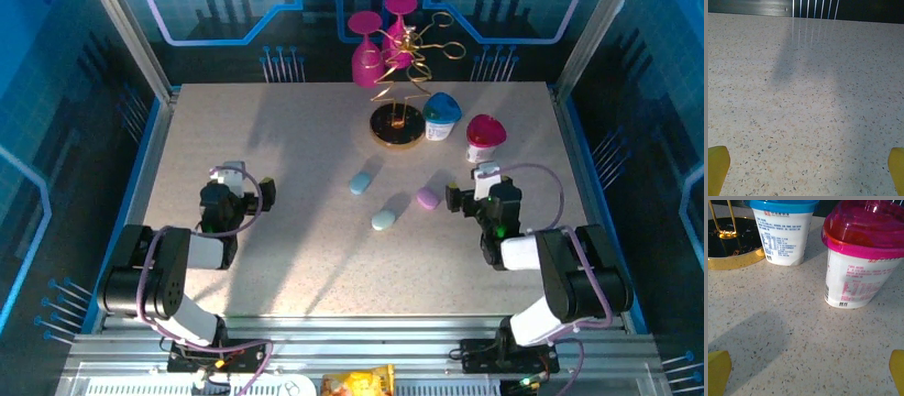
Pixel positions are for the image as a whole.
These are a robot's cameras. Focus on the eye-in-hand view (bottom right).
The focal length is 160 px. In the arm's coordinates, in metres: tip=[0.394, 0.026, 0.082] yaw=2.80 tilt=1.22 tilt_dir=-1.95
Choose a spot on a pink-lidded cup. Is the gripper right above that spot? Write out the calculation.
Pink-lidded cup: at (868, 257)
Going straight down, the gripper lands at: (802, 391)
Gap right in the image ~ 0.049 m
Gap up in the image ~ 0.080 m
Image right, in the arm's axes = (cos(yaw), sin(yaw)) = (cos(2.80), sin(2.80)) = (-0.942, 0.335)
Image up, in the arm's axes = (-sin(yaw), cos(yaw)) = (-0.335, -0.942)
Move = gap right * image right + gap up * image up = 0.049 * (-0.942, 0.335) + 0.080 * (-0.335, -0.942) = (-0.073, -0.059) m
New position = tip + move = (0.394, 0.026) + (-0.073, -0.059) = (0.321, -0.033) m
Length of the move = sqrt((-0.073)**2 + (-0.059)**2) = 0.094 m
Lined up (within 0.02 m)? 0.094 >= 0.02, so no
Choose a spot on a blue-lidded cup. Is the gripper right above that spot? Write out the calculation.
Blue-lidded cup: at (784, 233)
Going straight down, the gripper lands at: (802, 391)
Gap right in the image ~ -0.031 m
Gap up in the image ~ 0.174 m
Image right, in the arm's axes = (cos(yaw), sin(yaw)) = (cos(2.80), sin(2.80)) = (-0.942, 0.335)
Image up, in the arm's axes = (-sin(yaw), cos(yaw)) = (-0.335, -0.942)
Move = gap right * image right + gap up * image up = -0.031 * (-0.942, 0.335) + 0.174 * (-0.335, -0.942) = (-0.029, -0.174) m
New position = tip + move = (0.394, 0.026) + (-0.029, -0.174) = (0.365, -0.148) m
Length of the move = sqrt((-0.029)**2 + (-0.174)**2) = 0.176 m
Lined up (within 0.02 m)? 0.176 >= 0.02, so no
